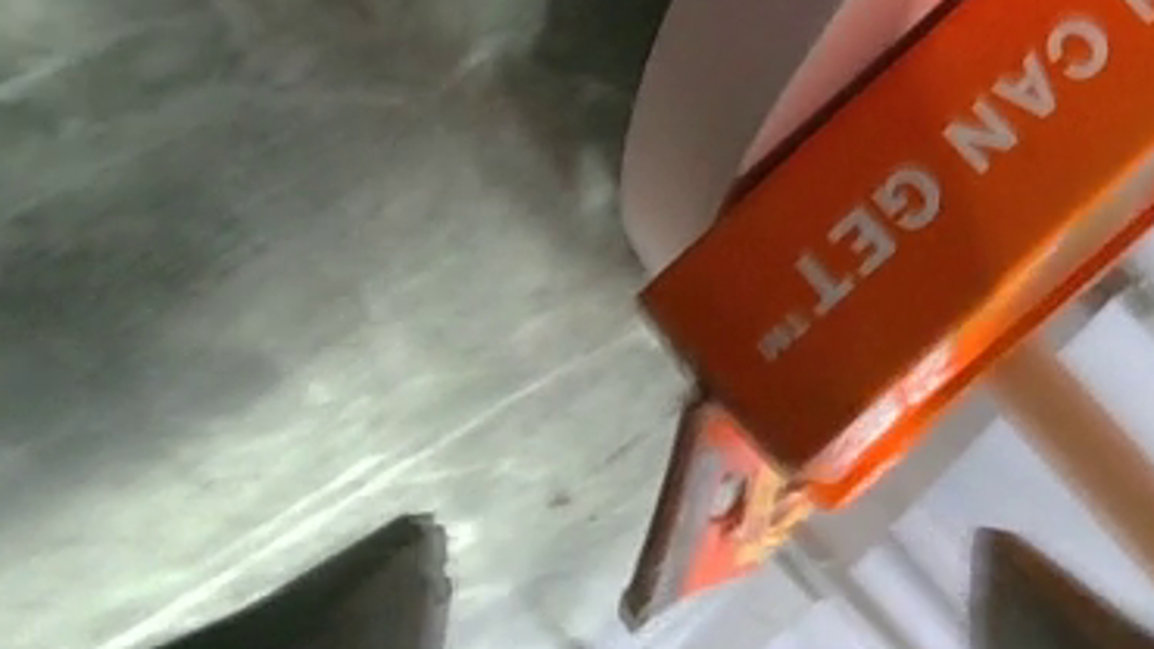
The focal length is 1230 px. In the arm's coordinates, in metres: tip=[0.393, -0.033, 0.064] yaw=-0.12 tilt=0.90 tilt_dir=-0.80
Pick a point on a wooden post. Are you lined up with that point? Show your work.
Wooden post: pixel (1074, 429)
Going straight down, the gripper lands at: (419, 245)
Gap right in the picture ≈ 0.127 m
Gap up in the picture ≈ -0.280 m
Picture right, in the arm's axes = (cos(yaw), sin(yaw)) = (cos(-0.12), sin(-0.12)) = (0.993, -0.120)
Picture up, in the arm's axes = (-sin(yaw), cos(yaw)) = (0.120, 0.993)
Move = gap right × picture right + gap up × picture up = 0.127 × (0.993, -0.120) + (-0.280) × (0.120, 0.993) = (0.093, -0.293) m
Target = tip + move = (0.393, -0.033) + (0.093, -0.293) = (0.486, -0.326) m
Distance to move = √(0.093² + (-0.293)²) = 0.307 m
Lined up (within 0.02 m)? 0.307 ≥ 0.02, so no
